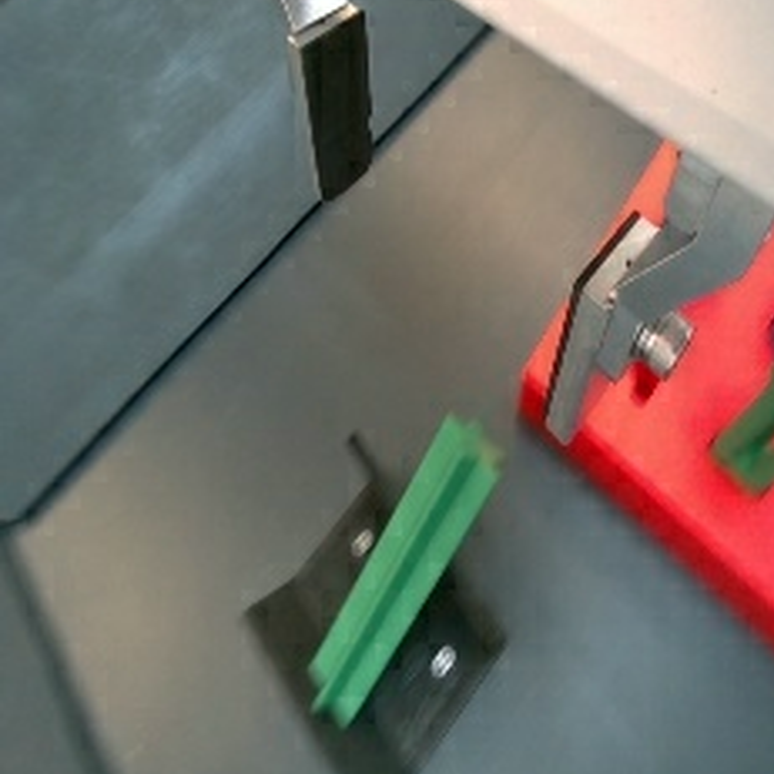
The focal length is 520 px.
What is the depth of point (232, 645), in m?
0.345
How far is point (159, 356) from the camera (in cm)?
40.4
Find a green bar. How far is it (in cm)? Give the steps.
Position in the image: (457, 474)
Edges: (373, 557), (429, 587)
Apparent size = √((429 - 373)² + (587 - 557)²) = 64 px
True size ≈ 3.4 cm
Distance from the camera = focal length × true size / apparent size = 520 × 3.4 / 64 = 27.6 cm
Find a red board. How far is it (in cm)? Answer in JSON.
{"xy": [765, 554], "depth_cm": 28.0}
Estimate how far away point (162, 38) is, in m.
0.379
